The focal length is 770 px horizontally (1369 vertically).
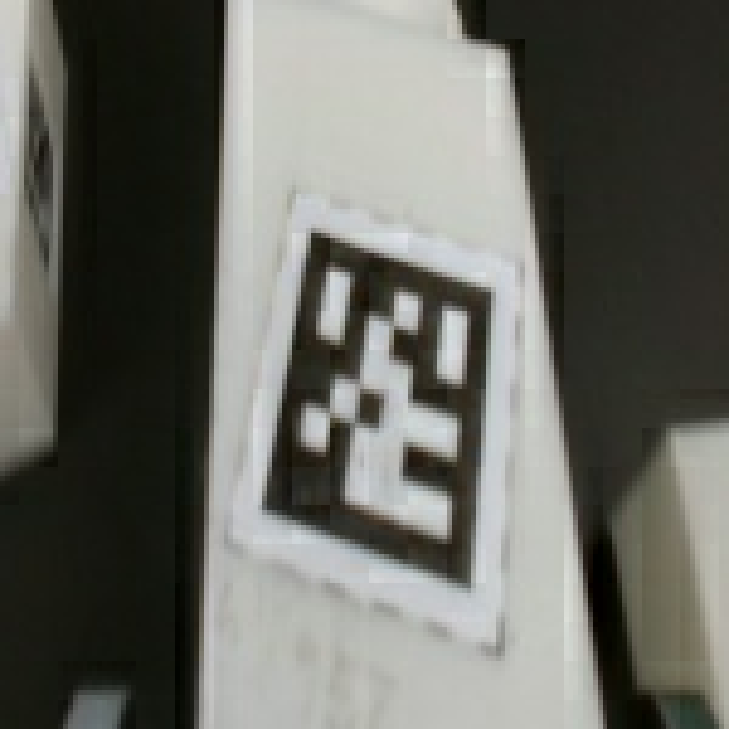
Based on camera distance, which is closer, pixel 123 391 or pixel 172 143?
pixel 123 391

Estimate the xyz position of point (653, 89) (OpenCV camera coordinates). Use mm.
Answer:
(83, -44, 223)

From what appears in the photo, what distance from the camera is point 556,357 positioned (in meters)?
0.20

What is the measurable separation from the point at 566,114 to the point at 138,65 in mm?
119

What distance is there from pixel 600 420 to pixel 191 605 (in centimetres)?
10.1

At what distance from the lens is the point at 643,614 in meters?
0.17

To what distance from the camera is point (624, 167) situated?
0.703 feet

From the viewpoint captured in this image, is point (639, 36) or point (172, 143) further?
point (639, 36)

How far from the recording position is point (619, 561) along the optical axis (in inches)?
7.14

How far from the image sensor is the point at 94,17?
0.21 m

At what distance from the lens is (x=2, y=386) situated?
5.87 inches

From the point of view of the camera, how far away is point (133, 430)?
17.6cm

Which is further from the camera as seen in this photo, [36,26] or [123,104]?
[123,104]

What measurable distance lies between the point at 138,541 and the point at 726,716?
0.12 metres

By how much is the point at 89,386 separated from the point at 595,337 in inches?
4.91

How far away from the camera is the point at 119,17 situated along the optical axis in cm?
20.8

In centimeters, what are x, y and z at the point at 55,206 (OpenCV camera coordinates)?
(-7.4, -2.1, 18.2)

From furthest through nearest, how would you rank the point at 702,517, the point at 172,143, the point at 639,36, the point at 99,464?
the point at 639,36, the point at 172,143, the point at 99,464, the point at 702,517

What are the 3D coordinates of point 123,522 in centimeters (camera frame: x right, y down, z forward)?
(-5.4, 2.0, 17.0)

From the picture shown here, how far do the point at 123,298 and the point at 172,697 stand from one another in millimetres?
57

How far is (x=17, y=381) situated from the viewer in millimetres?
151

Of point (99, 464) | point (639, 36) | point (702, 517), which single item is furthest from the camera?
point (639, 36)

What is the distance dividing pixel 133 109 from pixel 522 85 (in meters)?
0.11
